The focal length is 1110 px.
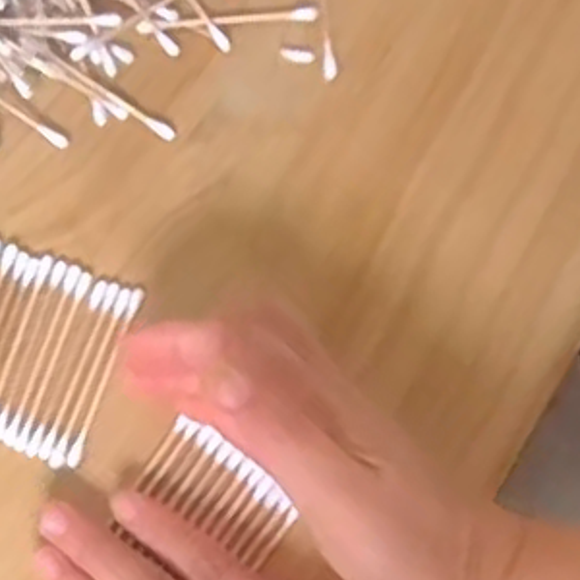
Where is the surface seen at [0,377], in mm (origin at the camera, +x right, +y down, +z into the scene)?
(-105, 32, 395)

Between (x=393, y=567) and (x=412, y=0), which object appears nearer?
(x=393, y=567)

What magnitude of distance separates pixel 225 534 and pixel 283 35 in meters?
0.20

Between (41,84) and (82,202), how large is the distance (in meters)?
0.05

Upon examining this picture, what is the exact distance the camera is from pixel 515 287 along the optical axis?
42.3 centimetres

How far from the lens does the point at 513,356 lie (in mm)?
412

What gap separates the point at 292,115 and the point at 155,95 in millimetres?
54

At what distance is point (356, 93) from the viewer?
1.469 feet

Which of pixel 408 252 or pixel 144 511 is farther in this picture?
pixel 408 252

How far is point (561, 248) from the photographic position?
429 mm

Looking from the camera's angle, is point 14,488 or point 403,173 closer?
point 14,488

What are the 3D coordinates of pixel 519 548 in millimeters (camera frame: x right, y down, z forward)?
(65, 74, 321)

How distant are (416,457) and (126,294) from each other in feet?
0.44

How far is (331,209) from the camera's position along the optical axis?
0.43 metres

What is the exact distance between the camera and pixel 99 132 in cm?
43.3

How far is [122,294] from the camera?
1.346ft

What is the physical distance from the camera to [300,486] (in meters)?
0.31

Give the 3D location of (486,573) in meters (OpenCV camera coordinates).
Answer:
(0.055, 0.080, 0.313)

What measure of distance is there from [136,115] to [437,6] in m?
0.13

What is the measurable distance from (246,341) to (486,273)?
0.391ft

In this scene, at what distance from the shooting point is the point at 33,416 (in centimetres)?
39.0

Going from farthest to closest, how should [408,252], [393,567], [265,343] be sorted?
[408,252]
[265,343]
[393,567]

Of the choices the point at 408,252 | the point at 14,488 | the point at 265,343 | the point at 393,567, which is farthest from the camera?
the point at 408,252
